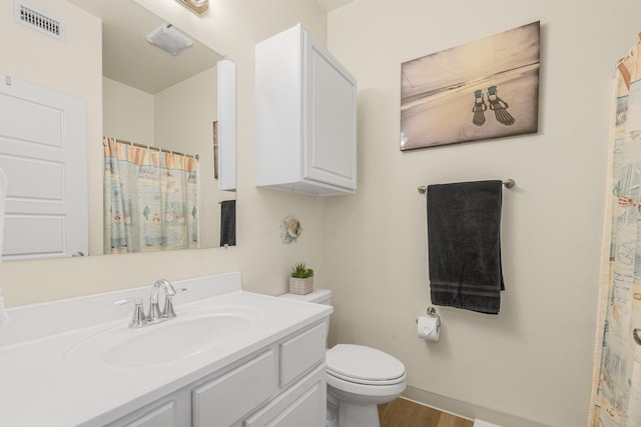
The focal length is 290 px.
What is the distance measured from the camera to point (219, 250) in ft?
4.49

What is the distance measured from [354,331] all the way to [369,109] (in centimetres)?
155

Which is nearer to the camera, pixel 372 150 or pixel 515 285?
pixel 515 285

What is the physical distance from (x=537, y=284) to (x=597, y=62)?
3.60 feet

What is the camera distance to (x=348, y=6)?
6.78ft

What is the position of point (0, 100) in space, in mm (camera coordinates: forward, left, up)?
(778, 855, 302)

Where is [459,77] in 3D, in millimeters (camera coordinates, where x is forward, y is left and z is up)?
(1659, -790, 776)

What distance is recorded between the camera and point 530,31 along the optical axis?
1.48 meters

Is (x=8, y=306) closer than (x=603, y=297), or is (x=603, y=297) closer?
(x=8, y=306)

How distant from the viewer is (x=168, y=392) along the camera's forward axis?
59 cm

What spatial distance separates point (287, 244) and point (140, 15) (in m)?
1.25

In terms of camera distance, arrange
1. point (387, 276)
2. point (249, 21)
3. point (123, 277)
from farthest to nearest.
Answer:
1. point (387, 276)
2. point (249, 21)
3. point (123, 277)

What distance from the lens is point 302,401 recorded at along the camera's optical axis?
1.00 metres

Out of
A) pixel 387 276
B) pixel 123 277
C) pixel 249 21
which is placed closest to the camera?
pixel 123 277

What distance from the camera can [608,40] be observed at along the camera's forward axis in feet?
4.43

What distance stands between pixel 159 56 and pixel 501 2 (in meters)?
1.75

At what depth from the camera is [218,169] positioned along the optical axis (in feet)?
4.45

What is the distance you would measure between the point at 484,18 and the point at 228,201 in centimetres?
172

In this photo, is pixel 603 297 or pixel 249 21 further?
pixel 249 21

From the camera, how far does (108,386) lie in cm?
57

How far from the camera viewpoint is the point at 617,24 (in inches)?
52.6

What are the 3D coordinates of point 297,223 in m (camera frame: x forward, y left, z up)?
(1.83, 0.14, -0.06)

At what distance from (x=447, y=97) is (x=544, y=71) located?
0.46m
